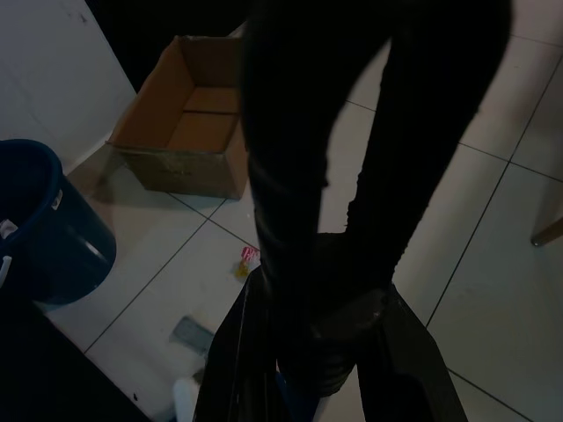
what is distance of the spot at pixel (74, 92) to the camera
86.4 cm
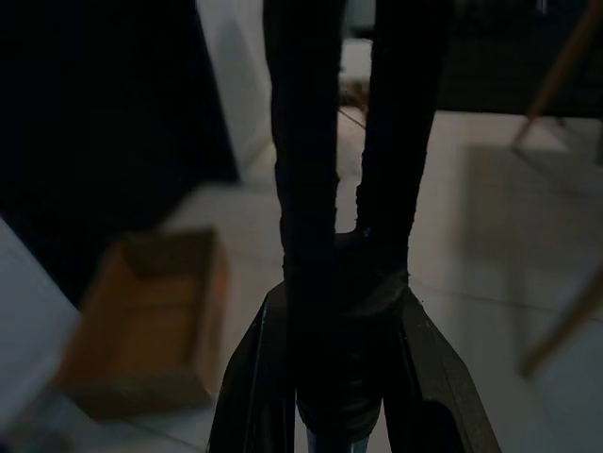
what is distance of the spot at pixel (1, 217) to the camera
77.2 cm
